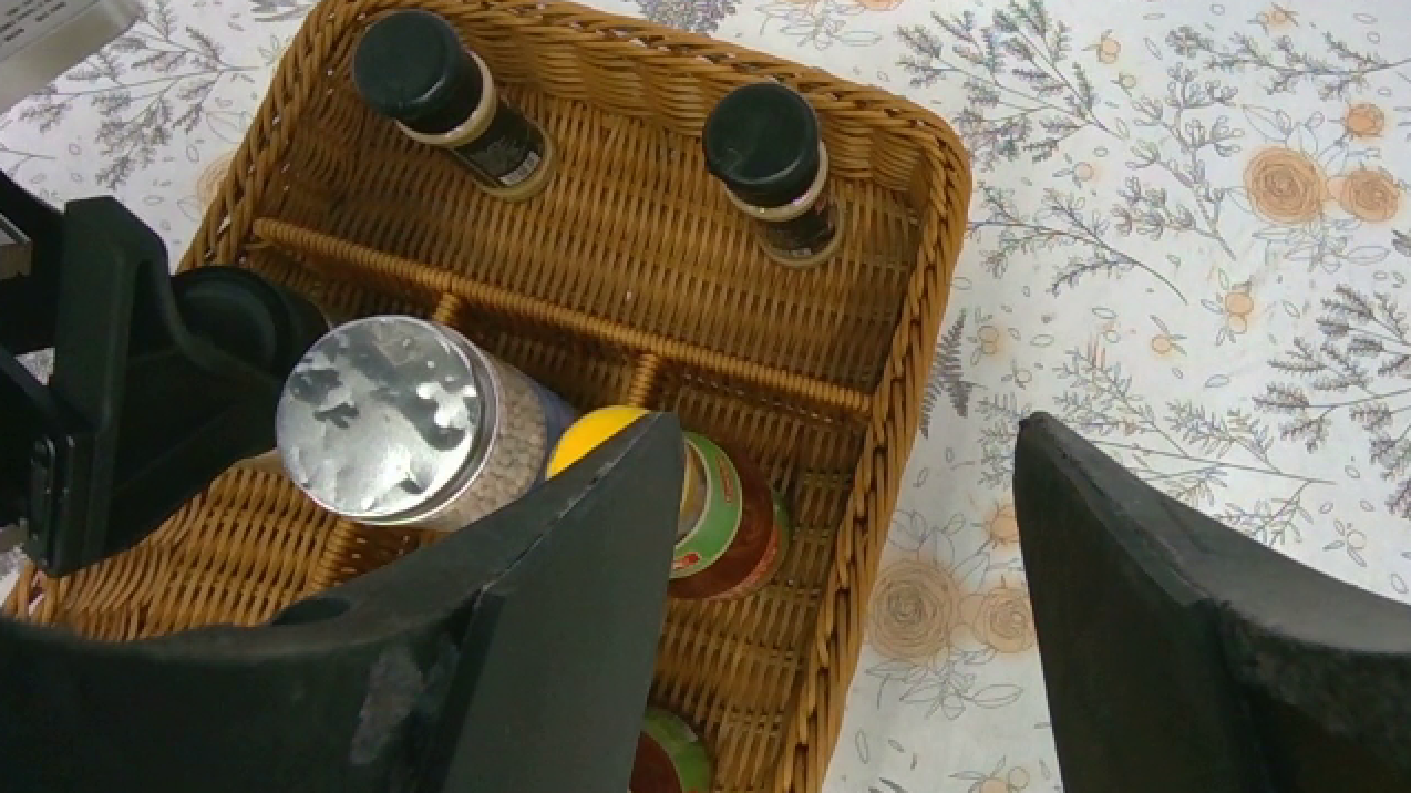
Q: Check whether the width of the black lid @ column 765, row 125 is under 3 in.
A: yes
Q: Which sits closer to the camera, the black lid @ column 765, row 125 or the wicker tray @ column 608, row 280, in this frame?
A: the black lid
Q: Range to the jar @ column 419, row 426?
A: 10.3 in
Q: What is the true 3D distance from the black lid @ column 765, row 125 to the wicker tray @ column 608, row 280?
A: 5.3 in
